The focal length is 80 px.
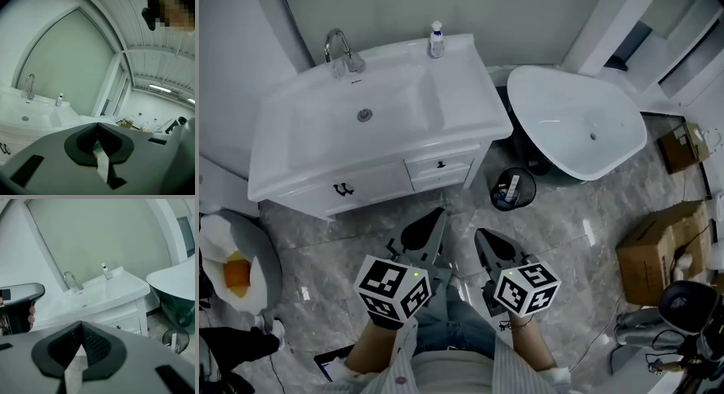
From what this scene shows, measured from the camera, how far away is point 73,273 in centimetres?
96.0

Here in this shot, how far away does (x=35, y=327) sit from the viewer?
0.570 metres

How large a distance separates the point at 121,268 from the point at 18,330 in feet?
2.792

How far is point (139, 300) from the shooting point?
0.427 meters

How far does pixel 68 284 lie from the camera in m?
1.033

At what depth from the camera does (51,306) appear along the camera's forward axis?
75.6 cm

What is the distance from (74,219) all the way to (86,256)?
494 millimetres

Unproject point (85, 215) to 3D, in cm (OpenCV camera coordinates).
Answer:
(-10.6, -93.8, 62.4)

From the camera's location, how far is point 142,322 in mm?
509

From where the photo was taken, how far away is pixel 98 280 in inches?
32.51

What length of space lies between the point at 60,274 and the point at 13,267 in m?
0.851

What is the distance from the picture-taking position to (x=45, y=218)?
23.13 inches

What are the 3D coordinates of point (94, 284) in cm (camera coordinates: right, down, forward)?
(-2.9, -12.8, 81.9)

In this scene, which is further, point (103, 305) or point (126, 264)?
point (126, 264)

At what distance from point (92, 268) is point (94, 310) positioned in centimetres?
65.5

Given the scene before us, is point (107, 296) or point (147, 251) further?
point (147, 251)

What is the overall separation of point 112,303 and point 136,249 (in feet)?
2.662

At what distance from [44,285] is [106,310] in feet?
2.947

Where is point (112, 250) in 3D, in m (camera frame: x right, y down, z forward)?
(0.188, -0.534, 0.820)

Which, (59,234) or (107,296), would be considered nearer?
(107,296)

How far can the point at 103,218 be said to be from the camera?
2.111ft
